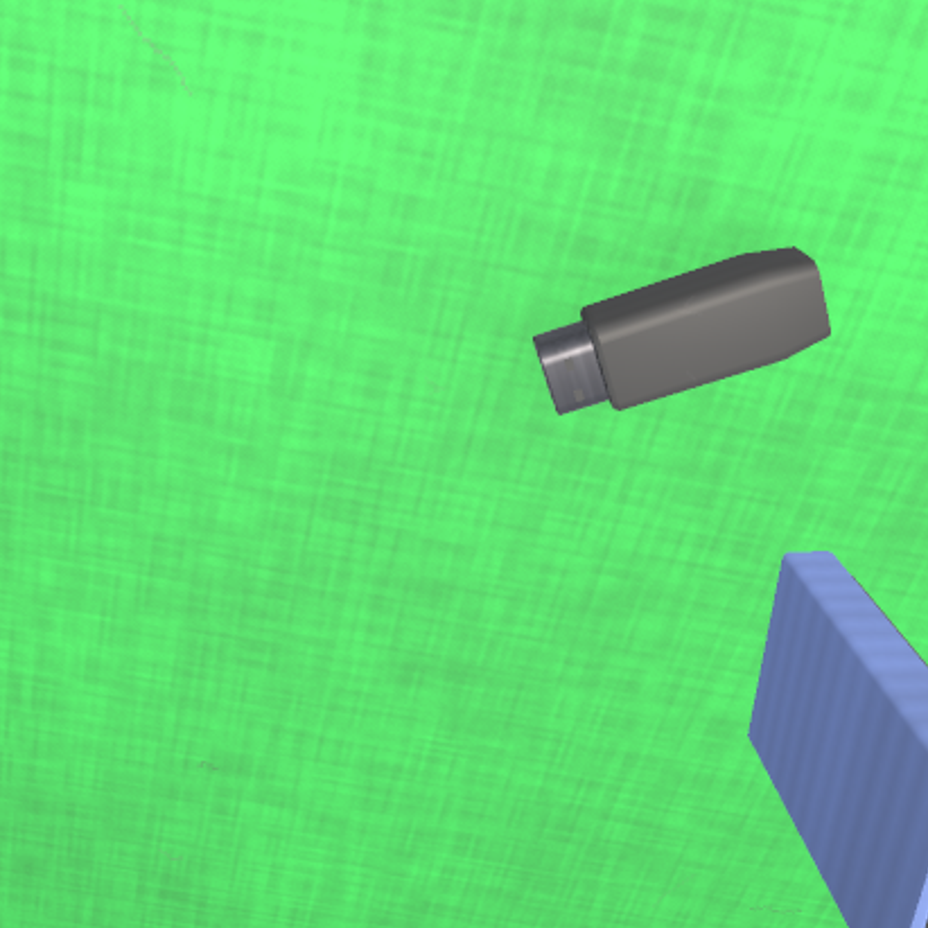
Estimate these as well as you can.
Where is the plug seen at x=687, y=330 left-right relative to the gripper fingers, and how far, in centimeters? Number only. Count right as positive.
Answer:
4.1
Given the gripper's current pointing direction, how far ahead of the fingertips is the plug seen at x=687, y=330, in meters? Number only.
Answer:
0.024
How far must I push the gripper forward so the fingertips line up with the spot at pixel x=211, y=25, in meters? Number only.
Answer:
0.036
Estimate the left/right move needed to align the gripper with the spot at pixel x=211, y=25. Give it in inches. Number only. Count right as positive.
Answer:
-0.7
